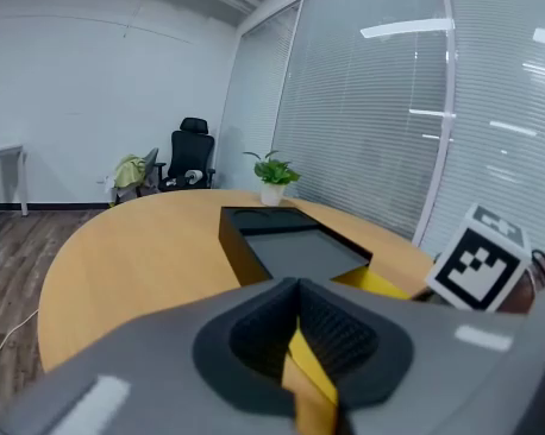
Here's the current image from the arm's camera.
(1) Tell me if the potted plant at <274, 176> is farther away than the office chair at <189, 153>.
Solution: no
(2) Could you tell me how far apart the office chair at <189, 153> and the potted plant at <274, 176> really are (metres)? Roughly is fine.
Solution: 1.70 m
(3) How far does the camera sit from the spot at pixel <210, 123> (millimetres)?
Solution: 2071 mm
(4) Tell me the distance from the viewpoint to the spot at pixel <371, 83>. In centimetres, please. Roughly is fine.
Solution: 65 cm
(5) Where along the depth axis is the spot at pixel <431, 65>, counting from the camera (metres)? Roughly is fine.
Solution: 0.42 m
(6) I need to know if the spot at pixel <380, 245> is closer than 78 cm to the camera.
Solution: yes
